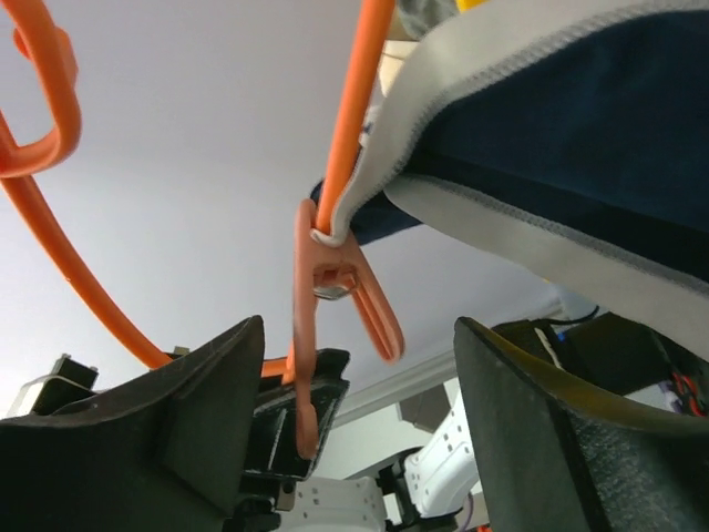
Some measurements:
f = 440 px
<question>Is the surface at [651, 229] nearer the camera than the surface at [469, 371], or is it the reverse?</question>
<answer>the surface at [651, 229]</answer>
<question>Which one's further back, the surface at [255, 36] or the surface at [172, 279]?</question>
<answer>the surface at [172, 279]</answer>
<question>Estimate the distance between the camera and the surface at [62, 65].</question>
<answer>9.5 centimeters</answer>
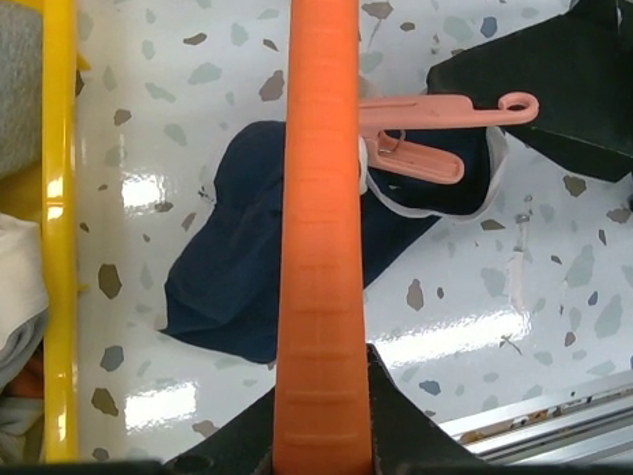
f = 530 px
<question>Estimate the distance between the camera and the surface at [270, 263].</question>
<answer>28.0 centimeters</answer>
